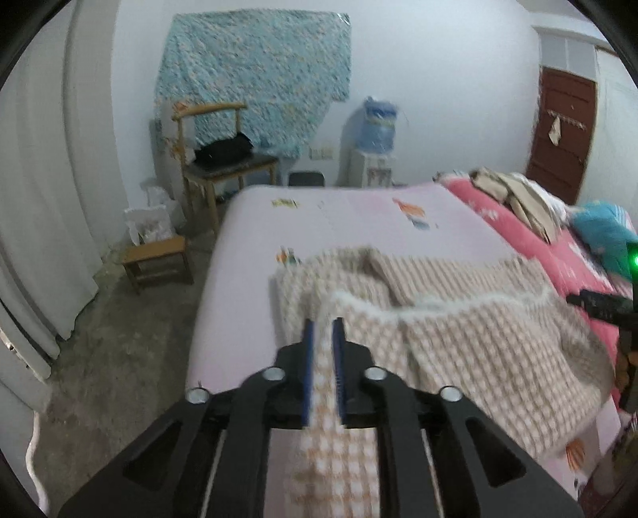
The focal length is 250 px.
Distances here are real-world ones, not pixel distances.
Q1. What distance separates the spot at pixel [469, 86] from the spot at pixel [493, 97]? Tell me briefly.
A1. I'd say 32.2 centimeters.

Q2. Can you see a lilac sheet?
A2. yes

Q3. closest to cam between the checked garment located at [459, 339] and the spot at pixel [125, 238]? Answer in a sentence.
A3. The checked garment located at [459, 339] is closer to the camera.

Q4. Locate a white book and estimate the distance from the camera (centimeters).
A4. The camera can't see the white book from here.

